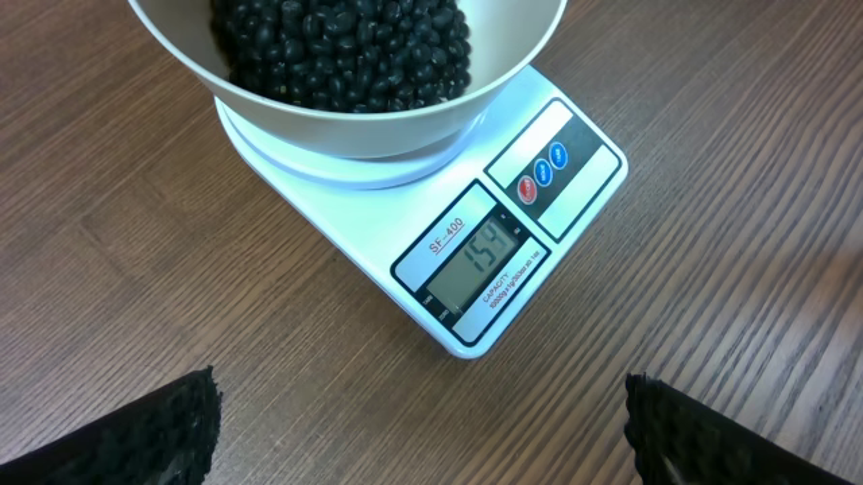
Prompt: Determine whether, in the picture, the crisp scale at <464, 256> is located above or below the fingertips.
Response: above

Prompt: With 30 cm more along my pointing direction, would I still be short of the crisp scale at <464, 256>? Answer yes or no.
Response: no

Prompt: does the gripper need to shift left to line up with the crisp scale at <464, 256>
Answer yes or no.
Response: no

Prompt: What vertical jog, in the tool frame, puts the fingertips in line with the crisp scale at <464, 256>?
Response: down: 3.0 cm

